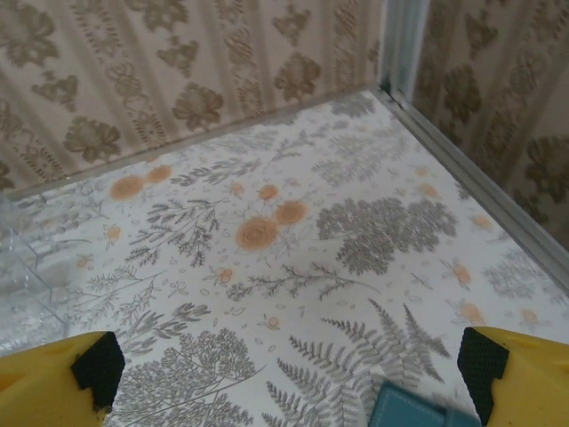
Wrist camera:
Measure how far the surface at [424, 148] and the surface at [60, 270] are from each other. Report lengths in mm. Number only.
410
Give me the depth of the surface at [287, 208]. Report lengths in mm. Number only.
363
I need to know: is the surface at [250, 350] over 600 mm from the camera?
no
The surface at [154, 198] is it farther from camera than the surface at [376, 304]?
yes
